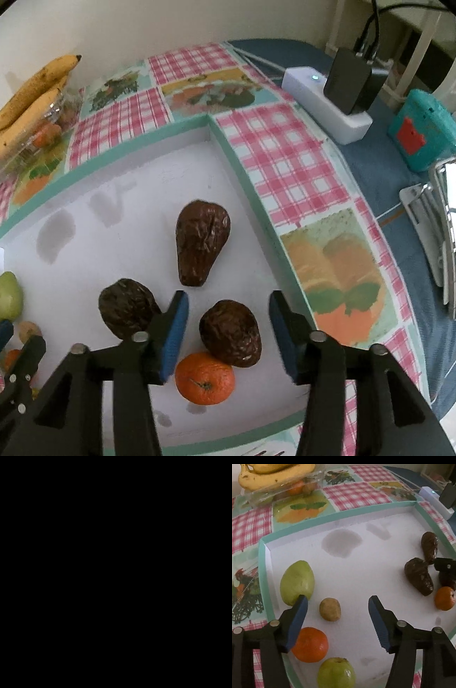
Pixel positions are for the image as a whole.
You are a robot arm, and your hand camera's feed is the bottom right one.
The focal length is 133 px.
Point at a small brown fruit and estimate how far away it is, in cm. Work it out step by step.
Position in the image: (329, 609)
Edges: (319, 609), (341, 609)
Span in the image = 341 − 319 = 22 px
Physical span ≈ 2.4 cm
Depth = focal length × physical span / span in the image = 133 × 2.4 / 22 = 14.5 cm
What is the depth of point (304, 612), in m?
0.10
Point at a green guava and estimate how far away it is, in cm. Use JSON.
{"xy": [297, 582], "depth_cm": 13.0}
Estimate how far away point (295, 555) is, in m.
0.18
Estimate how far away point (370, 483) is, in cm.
30.3
